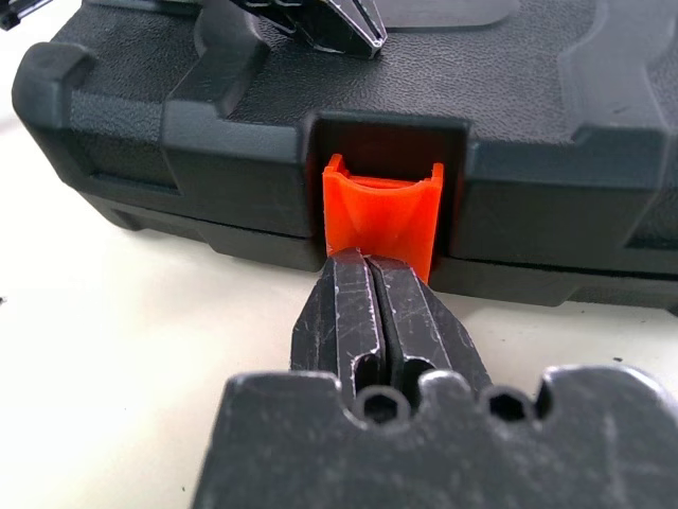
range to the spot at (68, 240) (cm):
16.9
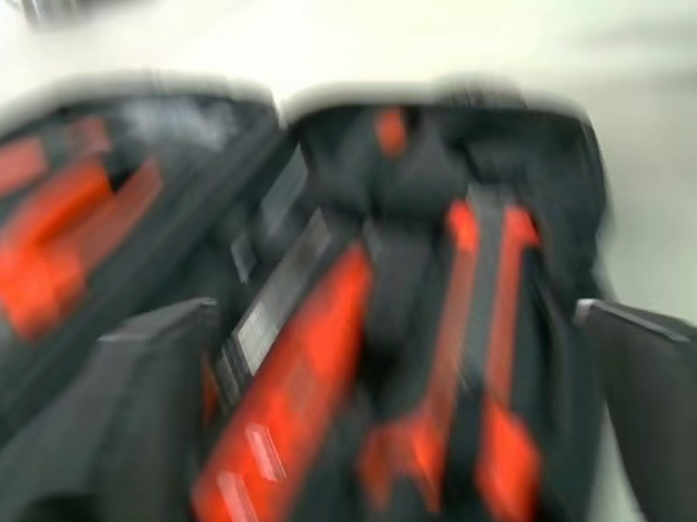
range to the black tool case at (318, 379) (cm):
16.3
